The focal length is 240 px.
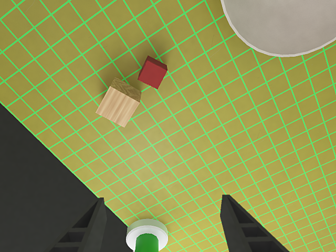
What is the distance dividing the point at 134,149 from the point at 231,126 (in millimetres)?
176

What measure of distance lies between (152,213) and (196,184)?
0.390 feet

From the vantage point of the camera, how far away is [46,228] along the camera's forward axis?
66.8 cm

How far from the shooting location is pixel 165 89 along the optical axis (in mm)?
378

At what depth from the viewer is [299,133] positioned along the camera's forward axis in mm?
428

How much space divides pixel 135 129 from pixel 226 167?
0.615ft

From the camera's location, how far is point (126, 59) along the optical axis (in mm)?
355

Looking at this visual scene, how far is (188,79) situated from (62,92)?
0.20m

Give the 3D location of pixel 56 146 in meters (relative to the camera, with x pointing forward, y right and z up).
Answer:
(0.417, -0.195, -0.035)

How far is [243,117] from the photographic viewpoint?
0.41 m

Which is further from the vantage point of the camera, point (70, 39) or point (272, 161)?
point (272, 161)

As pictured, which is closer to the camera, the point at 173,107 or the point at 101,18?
the point at 101,18

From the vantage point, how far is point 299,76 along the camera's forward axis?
0.38 metres

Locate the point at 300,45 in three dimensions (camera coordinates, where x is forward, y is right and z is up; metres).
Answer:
(0.313, 0.173, 0.106)

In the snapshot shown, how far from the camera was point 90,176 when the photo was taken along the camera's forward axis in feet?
1.48

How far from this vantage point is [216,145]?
43.2 cm

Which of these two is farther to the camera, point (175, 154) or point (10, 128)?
point (10, 128)
